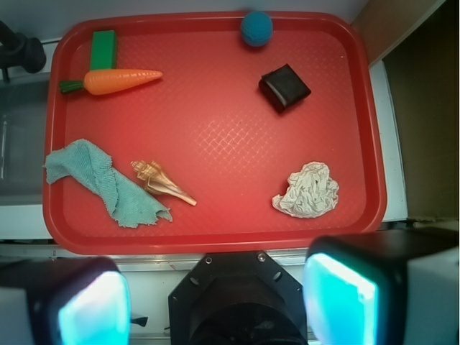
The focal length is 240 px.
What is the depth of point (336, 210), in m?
0.285
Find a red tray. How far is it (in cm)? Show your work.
Location: (215, 229)
Opposite edges: (46, 138), (377, 127)
Span in pixels = √((377 - 46)² + (138 - 127)²) = 331 px
Actual span ≈ 40.5 cm
Distance = focal length × actual span / span in pixels = 240 × 40.5 / 331 = 29.4 cm
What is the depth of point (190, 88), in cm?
29.4
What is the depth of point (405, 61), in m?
0.271
